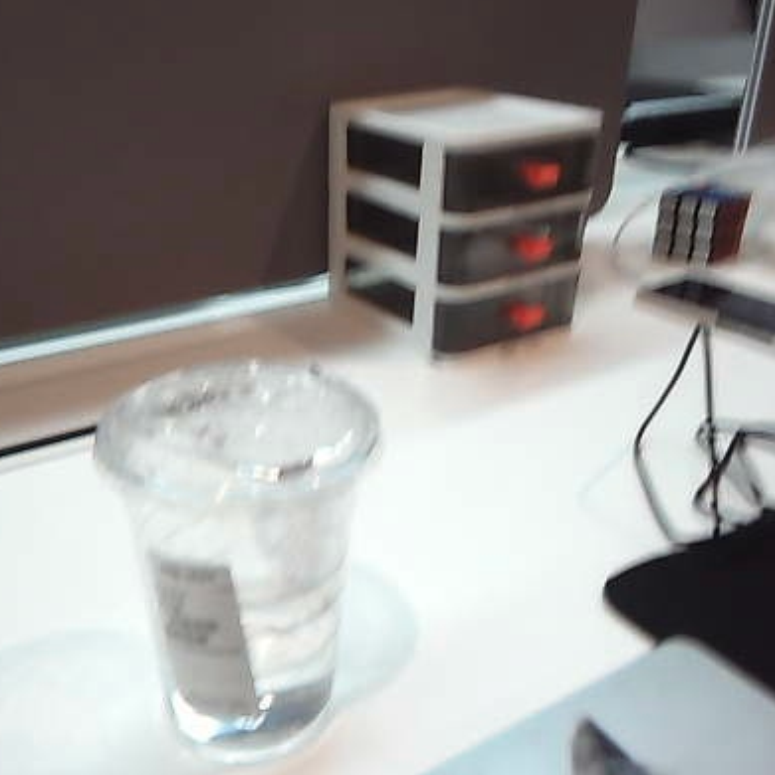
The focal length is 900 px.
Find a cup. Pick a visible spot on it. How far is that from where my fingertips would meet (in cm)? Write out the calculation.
Where the fingertips would meet: pixel (216, 759), depth: about 9.5 cm
Cup: pixel (236, 460), depth: about 28.0 cm
Ahead = object depth - fingertip depth = 28.0 - 9.5 = 18.5 cm
Right of the fingertips: about -1.2 cm
Down from the fingertips: about -1.8 cm
Total distance = sqrt(ahead^2 + right^2 + down^2) = sqrt(18.5^2 + (-1.2)^2 + (-1.8)^2) = 18.6 cm
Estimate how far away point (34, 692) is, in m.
0.356
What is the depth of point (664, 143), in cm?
134.0
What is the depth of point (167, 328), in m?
0.703
